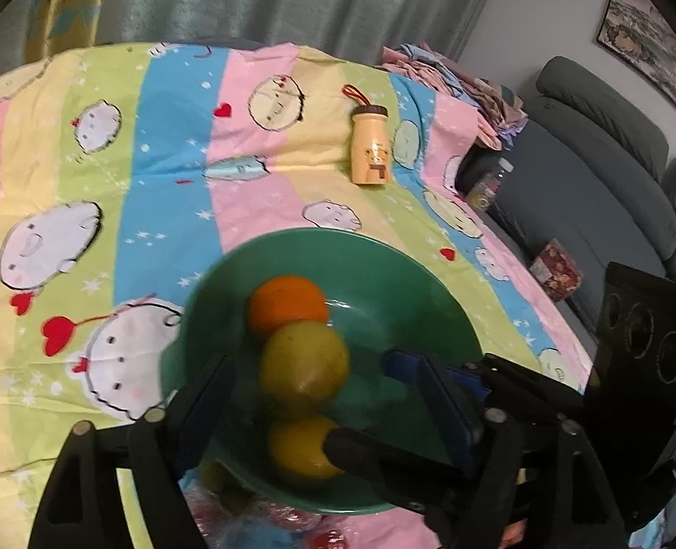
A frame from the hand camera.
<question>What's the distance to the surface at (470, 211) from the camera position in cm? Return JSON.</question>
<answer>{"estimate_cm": 63.9}</answer>
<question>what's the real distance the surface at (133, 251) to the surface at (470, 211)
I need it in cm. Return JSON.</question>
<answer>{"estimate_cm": 68.6}</answer>
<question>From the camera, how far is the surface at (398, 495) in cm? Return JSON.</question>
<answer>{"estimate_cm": 6.5}</answer>
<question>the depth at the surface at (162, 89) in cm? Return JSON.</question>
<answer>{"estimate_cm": 27.8}</answer>
